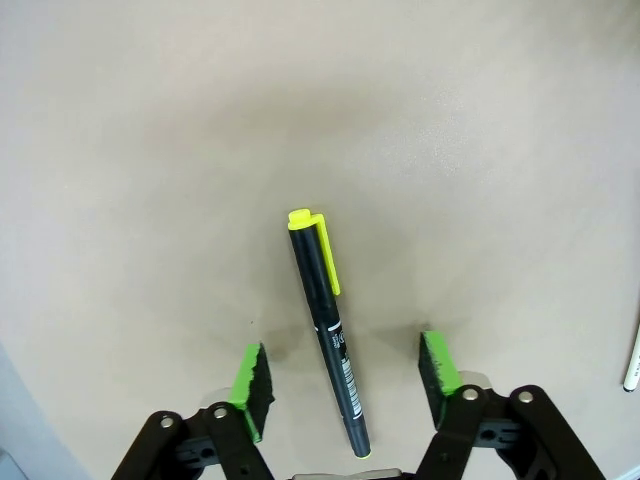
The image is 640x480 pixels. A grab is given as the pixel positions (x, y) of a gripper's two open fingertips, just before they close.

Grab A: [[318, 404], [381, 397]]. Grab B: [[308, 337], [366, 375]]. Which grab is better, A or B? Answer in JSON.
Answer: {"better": "A", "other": "slips"}

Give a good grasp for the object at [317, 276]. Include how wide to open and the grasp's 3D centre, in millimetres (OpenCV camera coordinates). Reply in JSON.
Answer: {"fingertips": [[302, 362], [374, 350]], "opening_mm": 33, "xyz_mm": [9, 51, 156]}

